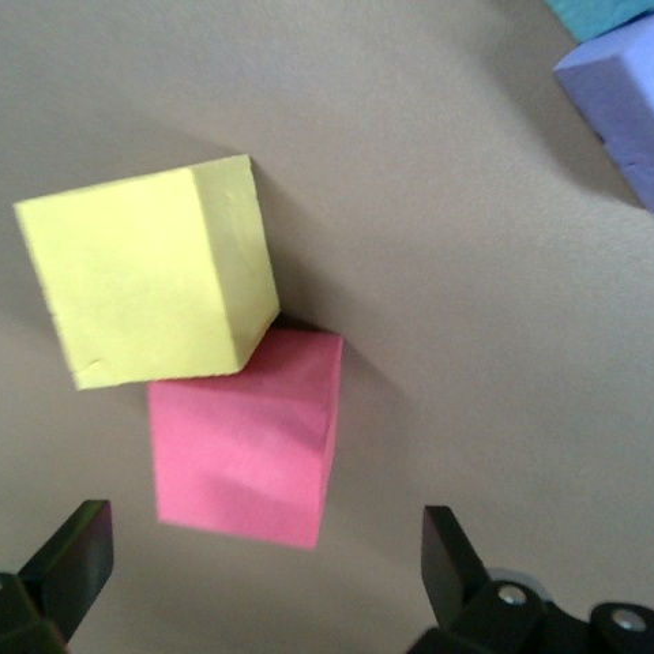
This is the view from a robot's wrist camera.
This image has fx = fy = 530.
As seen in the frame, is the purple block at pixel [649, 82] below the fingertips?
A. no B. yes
A
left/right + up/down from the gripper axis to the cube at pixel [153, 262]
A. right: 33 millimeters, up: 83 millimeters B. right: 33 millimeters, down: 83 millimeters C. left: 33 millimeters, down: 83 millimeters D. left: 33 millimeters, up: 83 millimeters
D
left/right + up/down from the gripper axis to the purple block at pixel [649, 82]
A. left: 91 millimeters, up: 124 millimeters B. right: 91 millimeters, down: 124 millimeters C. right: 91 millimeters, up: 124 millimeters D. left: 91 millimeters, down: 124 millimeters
C
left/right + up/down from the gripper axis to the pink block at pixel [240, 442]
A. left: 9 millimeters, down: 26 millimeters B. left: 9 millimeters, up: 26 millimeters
B
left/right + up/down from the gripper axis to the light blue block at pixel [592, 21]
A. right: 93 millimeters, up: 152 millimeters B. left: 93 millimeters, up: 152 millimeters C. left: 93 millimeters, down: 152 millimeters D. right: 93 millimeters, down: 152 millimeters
A
